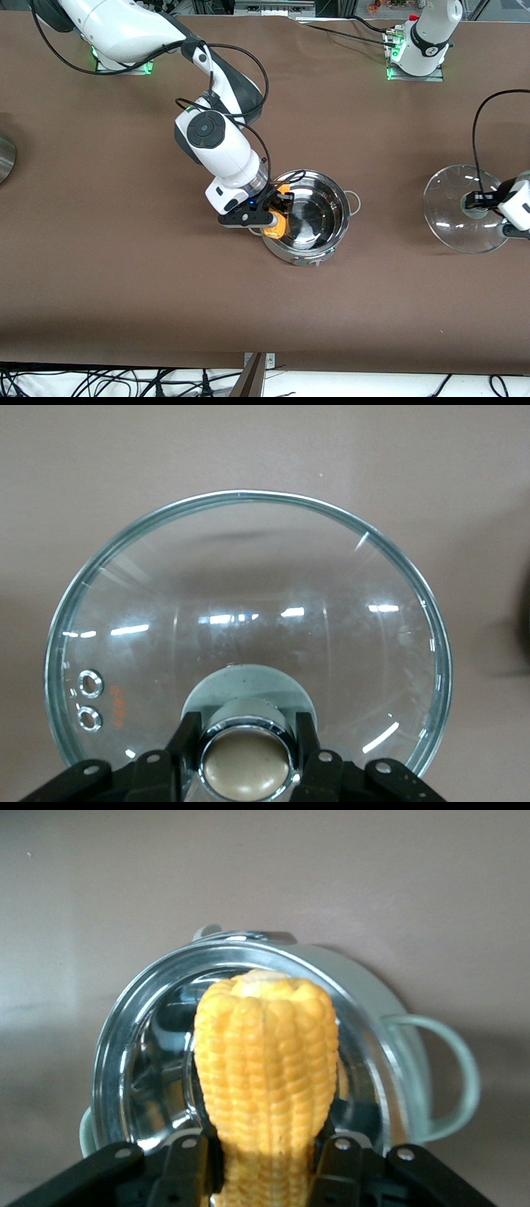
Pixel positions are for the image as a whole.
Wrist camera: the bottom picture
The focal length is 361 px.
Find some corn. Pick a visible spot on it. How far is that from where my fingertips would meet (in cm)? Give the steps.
Where the fingertips would meet: pixel (276, 1116), depth ≈ 16.4 cm
Corn: pixel (267, 1068), depth ≈ 10.8 cm
Ahead = object depth - fingertip depth = 10.8 - 16.4 = -5.6 cm
Right of the fingertips ≈ 0.1 cm
Down from the fingertips ≈ -3.5 cm
Distance = sqrt(ahead^2 + right^2 + down^2) = sqrt((-5.6)^2 + 0.1^2 + (-3.5)^2) = 6.6 cm
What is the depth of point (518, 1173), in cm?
28.7
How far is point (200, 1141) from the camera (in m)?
0.119
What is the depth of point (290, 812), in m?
0.352
